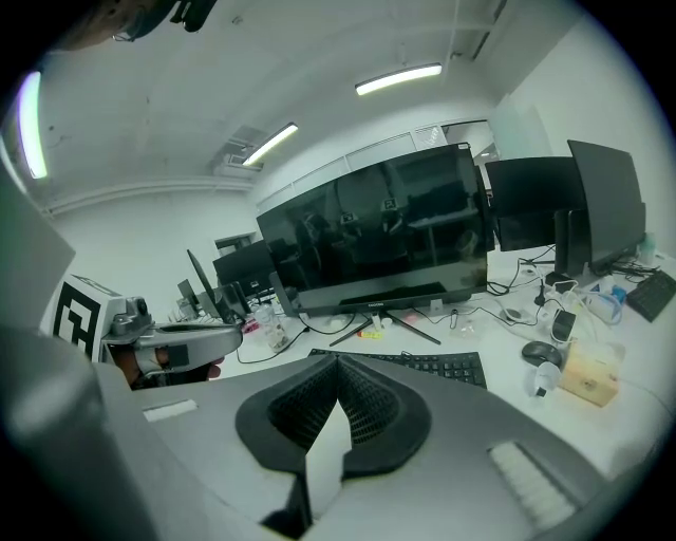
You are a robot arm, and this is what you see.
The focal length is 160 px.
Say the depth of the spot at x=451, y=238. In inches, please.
13 inches

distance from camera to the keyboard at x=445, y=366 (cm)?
27 centimetres

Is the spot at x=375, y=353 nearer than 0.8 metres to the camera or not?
yes

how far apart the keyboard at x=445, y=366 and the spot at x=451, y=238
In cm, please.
28 centimetres

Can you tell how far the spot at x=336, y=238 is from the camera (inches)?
16 inches

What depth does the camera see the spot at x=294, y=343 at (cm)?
56 centimetres

